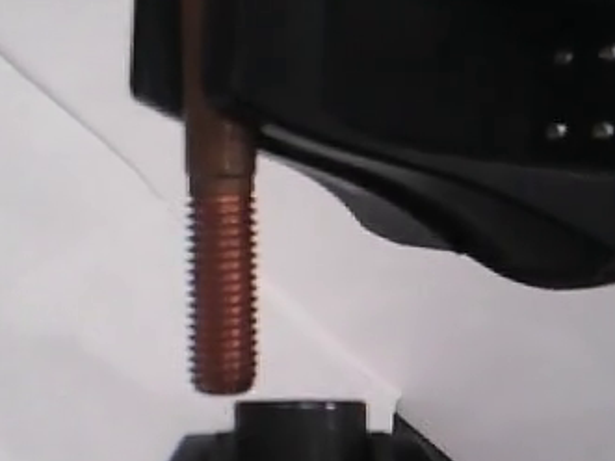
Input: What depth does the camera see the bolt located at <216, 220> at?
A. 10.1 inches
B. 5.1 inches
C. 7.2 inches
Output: B
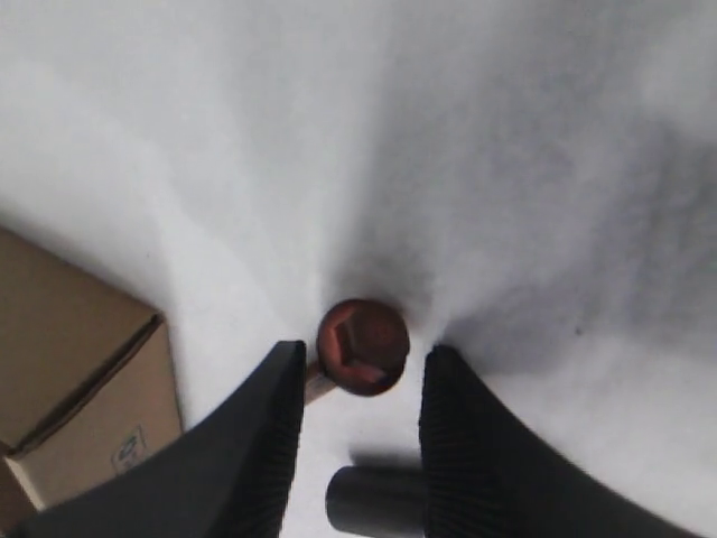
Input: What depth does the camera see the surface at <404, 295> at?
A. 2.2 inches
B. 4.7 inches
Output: B
